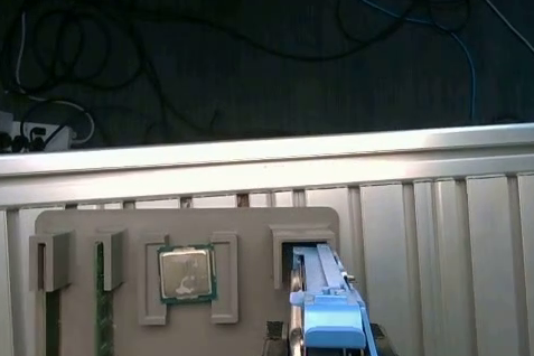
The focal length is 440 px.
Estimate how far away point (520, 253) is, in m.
0.326
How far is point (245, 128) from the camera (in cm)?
114.1
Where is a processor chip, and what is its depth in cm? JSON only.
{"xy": [187, 275], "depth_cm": 29.2}
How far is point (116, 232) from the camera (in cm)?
29.3
